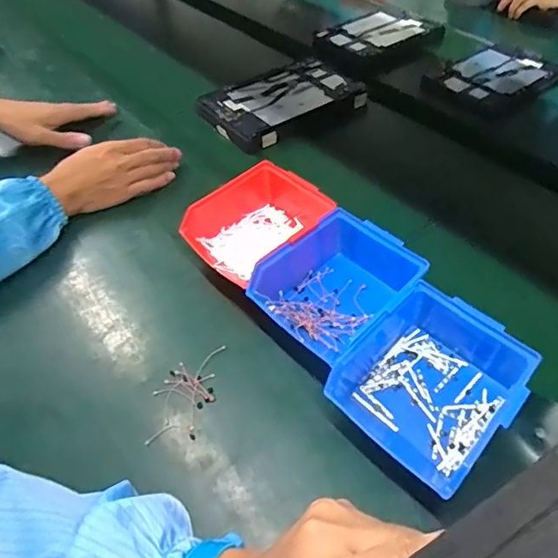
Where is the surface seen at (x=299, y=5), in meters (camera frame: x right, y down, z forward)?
(0.061, -0.834, 1.412)

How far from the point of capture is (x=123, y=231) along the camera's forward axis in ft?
1.995

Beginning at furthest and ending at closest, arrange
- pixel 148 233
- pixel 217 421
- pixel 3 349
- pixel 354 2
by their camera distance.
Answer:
1. pixel 354 2
2. pixel 148 233
3. pixel 3 349
4. pixel 217 421

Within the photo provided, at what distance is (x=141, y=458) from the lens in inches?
16.97

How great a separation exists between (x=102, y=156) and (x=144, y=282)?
178 millimetres

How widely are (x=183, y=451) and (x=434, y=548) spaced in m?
0.313

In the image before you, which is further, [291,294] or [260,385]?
[291,294]

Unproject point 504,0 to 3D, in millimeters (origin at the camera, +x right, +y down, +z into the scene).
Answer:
(487, -602, 971)

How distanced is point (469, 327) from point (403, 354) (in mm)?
69

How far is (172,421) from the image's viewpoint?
44.9 centimetres

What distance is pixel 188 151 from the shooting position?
71.8cm

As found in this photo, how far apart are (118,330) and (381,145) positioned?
62.1 centimetres

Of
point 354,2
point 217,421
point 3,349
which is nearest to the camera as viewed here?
point 217,421

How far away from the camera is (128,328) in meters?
0.511

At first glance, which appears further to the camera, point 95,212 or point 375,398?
point 95,212

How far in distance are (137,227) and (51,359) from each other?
0.185 metres

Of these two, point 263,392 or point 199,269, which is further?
point 199,269

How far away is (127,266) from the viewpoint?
0.565 m

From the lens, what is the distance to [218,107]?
74.0 cm

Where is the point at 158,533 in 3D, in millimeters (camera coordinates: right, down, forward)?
(-69, 147, 312)

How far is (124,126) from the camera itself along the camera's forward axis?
75.6 centimetres

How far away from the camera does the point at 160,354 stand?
489mm

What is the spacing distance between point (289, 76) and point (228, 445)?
61.1 cm
